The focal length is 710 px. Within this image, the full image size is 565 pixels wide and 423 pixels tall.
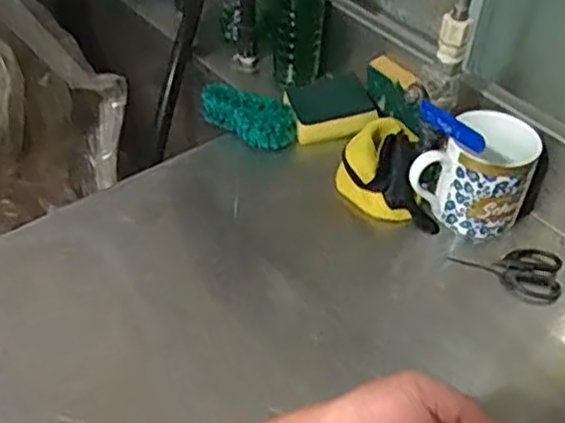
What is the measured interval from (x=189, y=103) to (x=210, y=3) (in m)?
0.14

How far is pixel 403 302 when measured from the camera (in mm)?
789

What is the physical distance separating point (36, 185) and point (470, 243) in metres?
0.78

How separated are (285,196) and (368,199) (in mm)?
93

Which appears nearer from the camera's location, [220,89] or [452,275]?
[452,275]

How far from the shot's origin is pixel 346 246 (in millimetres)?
773

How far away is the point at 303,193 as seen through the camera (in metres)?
0.79

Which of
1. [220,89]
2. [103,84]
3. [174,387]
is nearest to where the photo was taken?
[174,387]

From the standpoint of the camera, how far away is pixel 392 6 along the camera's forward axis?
1.00m

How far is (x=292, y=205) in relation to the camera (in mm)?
779

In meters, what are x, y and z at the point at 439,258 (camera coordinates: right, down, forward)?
(0.170, 0.051, 0.778)

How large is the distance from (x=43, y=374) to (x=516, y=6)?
2.062ft

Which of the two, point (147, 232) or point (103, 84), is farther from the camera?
point (103, 84)

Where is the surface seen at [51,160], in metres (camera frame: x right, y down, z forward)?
(-0.424, -0.094, 1.297)

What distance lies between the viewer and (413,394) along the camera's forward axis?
382 millimetres

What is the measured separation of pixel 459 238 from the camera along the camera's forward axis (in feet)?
2.51

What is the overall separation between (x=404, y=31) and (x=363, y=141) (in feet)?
0.98

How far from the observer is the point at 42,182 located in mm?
1217

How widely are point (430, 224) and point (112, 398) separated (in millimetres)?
350

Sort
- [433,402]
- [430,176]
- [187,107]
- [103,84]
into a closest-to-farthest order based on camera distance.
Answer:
1. [433,402]
2. [430,176]
3. [187,107]
4. [103,84]

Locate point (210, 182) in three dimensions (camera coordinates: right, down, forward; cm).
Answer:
(-8.2, -3.3, 80.6)

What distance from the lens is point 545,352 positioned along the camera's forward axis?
2.456 ft

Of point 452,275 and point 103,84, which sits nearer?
point 452,275
